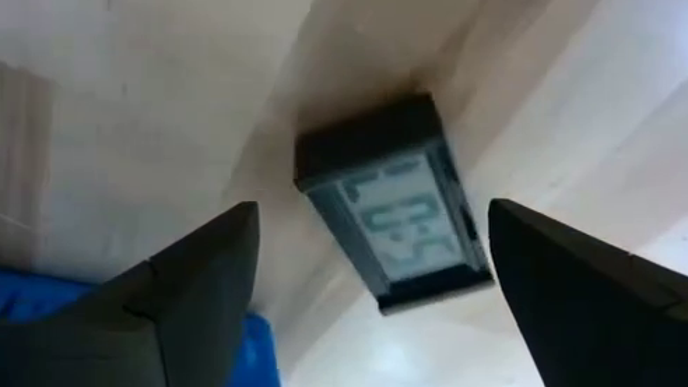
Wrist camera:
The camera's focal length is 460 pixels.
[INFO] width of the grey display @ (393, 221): 3 centimeters.
